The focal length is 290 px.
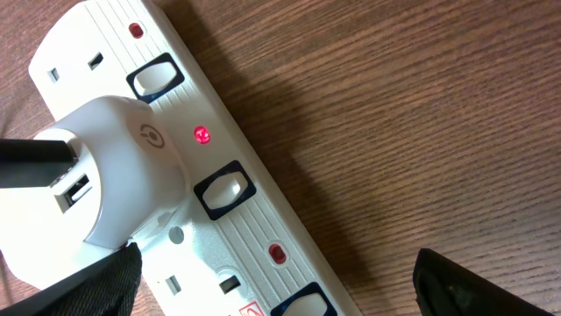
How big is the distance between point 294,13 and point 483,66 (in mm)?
75

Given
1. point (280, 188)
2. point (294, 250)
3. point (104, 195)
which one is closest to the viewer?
point (104, 195)

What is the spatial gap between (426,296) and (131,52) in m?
0.140

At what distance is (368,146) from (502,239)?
0.058m

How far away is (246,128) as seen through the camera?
0.128 metres

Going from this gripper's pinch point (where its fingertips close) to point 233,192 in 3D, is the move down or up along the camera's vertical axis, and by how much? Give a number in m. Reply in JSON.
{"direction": "up", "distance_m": 0.021}

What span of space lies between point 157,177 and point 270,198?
0.041 m

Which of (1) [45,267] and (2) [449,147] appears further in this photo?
(2) [449,147]

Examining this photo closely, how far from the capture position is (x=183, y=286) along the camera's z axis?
0.112 meters

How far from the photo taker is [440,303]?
0.265 ft

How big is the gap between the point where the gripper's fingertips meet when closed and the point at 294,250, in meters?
0.012

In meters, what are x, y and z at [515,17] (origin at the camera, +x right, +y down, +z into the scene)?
(0.083, -0.049, 0.098)

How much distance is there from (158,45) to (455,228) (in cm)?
13.7

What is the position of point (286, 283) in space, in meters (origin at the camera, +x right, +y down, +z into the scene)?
(0.003, 0.046, 0.104)

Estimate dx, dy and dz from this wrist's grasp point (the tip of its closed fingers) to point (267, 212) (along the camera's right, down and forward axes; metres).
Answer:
(-0.004, -0.014, 0.012)

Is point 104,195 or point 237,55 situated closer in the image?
point 104,195

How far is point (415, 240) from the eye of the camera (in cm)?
11.1

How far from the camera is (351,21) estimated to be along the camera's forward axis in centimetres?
11.3

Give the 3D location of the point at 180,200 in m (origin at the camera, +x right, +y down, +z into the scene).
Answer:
(-0.036, 0.016, 0.104)

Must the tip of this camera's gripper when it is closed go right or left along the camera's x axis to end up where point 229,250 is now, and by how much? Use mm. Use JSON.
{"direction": "left", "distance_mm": 18}

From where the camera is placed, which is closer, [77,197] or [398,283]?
[77,197]

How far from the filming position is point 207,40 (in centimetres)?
13.1

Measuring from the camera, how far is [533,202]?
100 mm

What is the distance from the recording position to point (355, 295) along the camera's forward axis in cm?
11.9

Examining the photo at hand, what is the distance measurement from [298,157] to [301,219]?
0.027 meters

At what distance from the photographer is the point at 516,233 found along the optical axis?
0.102 meters

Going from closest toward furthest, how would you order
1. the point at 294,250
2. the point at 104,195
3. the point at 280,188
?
the point at 104,195 → the point at 294,250 → the point at 280,188
